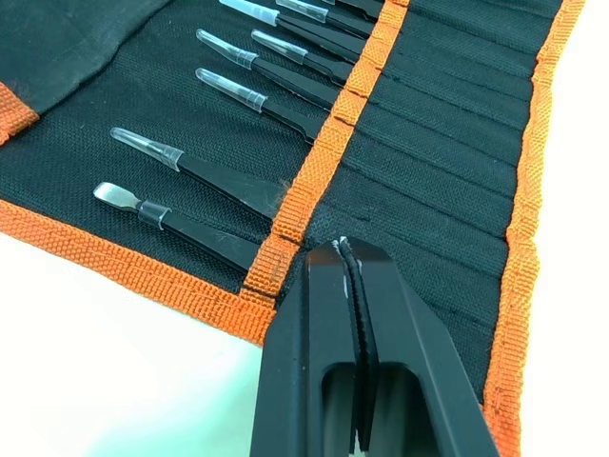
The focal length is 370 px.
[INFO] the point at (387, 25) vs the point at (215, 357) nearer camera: The point at (215, 357).
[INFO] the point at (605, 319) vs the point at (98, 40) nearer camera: The point at (605, 319).
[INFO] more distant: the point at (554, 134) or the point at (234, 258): The point at (554, 134).
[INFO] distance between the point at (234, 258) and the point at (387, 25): 0.11 meters.
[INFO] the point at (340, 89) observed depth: 0.13 meters.
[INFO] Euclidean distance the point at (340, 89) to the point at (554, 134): 0.08 meters.
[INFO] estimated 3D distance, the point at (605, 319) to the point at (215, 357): 0.11 meters.
